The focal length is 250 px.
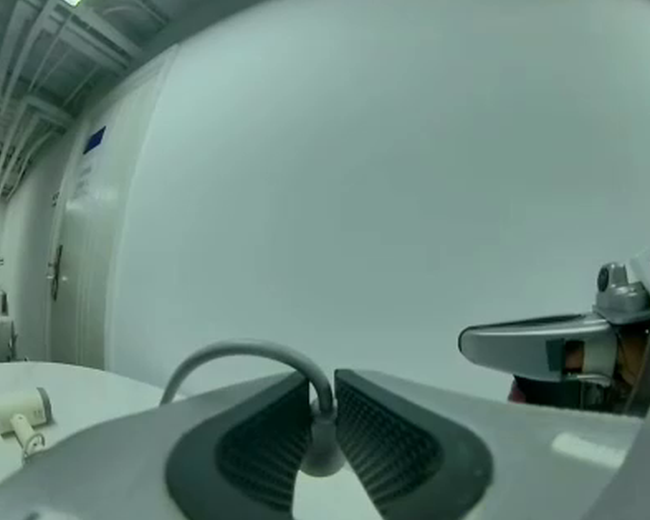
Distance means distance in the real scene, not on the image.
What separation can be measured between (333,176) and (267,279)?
258 mm

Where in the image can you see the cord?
[232,350]

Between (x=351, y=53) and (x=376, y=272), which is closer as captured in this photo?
(x=376, y=272)

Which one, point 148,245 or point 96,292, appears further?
point 96,292

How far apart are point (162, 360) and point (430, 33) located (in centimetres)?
111.6

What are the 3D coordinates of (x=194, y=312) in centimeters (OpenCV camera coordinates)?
(-33.0, 13.5, 58.7)

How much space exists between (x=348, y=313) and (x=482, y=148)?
1.334 feet

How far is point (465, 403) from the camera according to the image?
70 mm

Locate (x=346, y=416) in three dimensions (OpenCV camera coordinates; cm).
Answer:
(1.0, 6.9, 10.1)

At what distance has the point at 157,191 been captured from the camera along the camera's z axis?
0.70 m

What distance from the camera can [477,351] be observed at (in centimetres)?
15.4

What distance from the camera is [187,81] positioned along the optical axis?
29.00 inches

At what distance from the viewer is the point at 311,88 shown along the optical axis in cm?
54.5

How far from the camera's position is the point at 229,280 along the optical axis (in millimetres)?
559

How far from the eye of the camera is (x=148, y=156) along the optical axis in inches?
29.49

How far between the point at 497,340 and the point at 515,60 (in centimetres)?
63.8

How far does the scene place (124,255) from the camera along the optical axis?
0.72m

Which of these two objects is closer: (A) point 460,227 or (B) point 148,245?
(A) point 460,227
